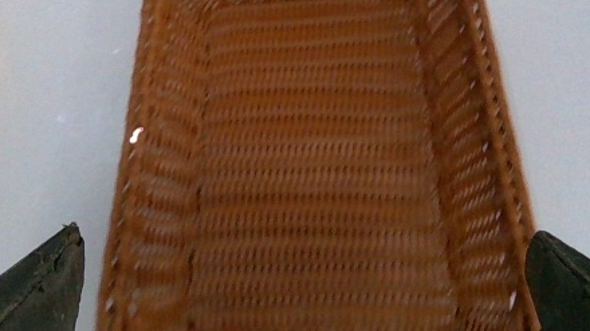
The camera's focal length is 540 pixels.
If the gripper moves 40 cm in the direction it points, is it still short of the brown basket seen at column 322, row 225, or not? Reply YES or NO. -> NO
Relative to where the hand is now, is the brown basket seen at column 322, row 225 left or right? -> Going by the photo, right.
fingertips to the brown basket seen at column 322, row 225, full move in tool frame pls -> The gripper should go 3.3 cm right, 17.3 cm down and 20.7 cm forward.
